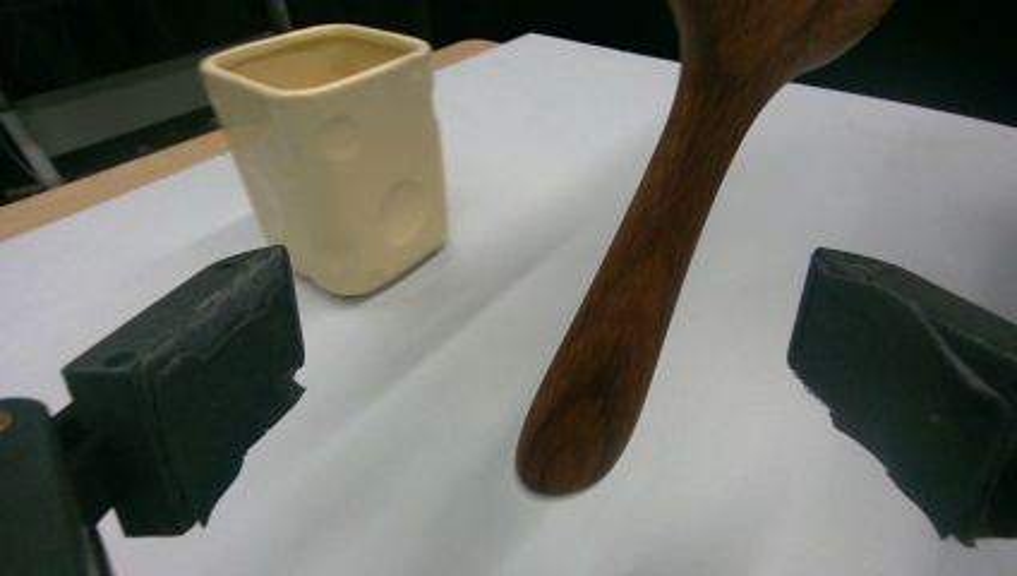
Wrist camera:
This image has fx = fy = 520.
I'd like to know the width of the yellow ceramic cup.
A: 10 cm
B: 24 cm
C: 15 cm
A
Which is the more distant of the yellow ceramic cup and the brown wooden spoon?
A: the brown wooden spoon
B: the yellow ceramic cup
B
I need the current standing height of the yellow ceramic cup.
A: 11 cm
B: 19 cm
A
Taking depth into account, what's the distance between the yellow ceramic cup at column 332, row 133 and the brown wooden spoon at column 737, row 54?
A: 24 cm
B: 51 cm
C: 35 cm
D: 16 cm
D
